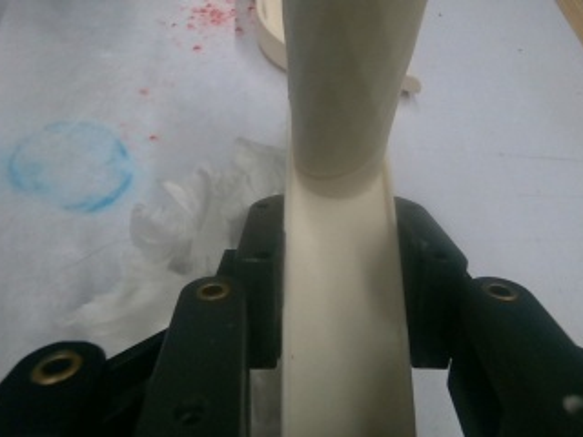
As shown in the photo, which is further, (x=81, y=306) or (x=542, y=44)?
(x=542, y=44)

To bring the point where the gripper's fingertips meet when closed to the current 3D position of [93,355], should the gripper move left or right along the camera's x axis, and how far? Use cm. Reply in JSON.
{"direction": "left", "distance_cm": 4.2}

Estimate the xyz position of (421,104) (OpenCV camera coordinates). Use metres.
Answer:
(0.083, -0.072, 0.249)

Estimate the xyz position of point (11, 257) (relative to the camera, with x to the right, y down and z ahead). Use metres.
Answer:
(-0.103, 0.014, 0.148)

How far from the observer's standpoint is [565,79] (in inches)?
12.27

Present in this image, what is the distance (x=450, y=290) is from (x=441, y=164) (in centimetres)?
16.8

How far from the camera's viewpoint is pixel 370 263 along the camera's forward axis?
88 mm

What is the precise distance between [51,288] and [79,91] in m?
0.097

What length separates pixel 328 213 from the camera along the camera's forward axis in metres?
0.096

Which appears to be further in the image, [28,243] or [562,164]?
[562,164]

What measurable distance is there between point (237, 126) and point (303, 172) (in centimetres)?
10.9

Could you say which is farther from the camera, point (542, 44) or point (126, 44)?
point (542, 44)

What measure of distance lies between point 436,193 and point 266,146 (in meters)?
0.096

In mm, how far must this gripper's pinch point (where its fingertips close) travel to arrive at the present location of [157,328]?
79

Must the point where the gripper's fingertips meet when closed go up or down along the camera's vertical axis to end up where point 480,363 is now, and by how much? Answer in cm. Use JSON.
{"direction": "down", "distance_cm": 1.7}

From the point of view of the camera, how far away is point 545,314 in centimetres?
6.5

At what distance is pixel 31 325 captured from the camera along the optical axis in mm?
139

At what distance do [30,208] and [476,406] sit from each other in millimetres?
168

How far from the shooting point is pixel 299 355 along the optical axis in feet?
0.257

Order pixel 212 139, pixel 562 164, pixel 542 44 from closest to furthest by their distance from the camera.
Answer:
pixel 212 139 → pixel 562 164 → pixel 542 44

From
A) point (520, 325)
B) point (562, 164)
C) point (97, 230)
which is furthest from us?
point (562, 164)

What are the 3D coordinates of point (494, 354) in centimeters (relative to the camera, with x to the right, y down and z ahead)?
(3.0, 2.0, 5.8)

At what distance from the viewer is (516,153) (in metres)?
0.250

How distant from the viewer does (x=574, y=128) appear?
282 mm

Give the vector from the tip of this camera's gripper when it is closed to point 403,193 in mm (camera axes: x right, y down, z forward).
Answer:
(48, -20, 98)

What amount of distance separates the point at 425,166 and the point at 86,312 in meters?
0.182

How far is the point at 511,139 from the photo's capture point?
25.6 cm
